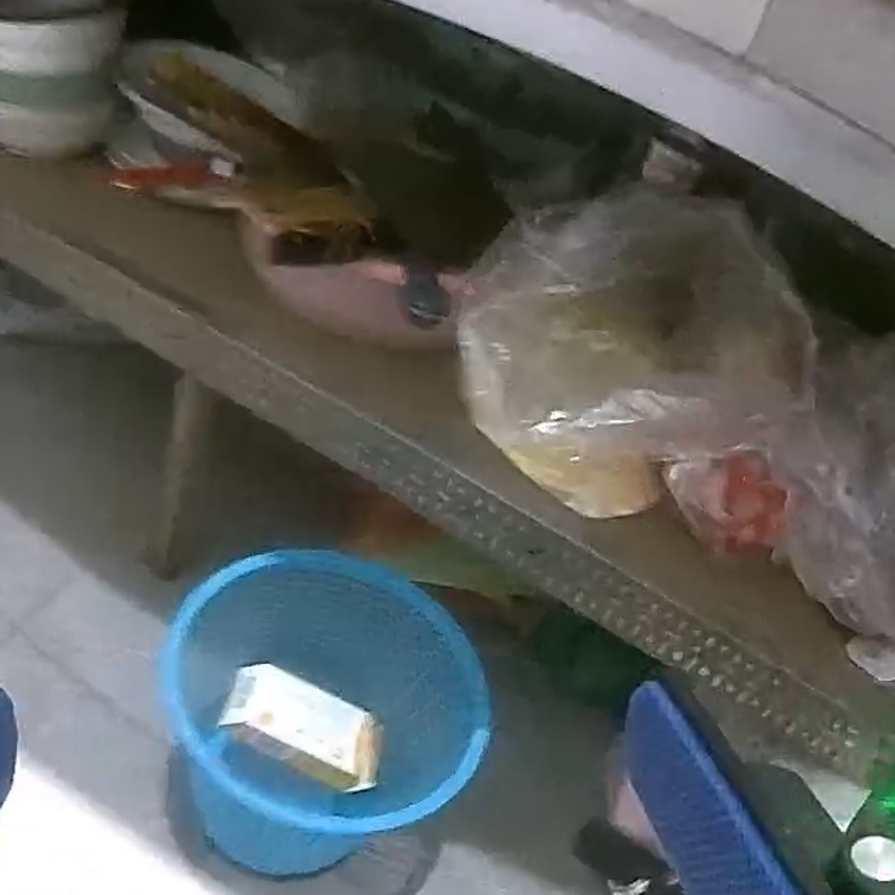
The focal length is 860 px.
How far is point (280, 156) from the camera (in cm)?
63.9
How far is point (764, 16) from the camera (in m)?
0.293
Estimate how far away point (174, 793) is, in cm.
75.3
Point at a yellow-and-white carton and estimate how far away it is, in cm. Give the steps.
Location: (303, 729)
Endpoints: (230, 690), (379, 765)
Size in the image = √((379 - 230)² + (765 - 690)²) = 167 px
Real size ≈ 14.7 cm
Depth = focal length · real size / size in the image = 860 · 14.7 / 167 = 75.7 cm
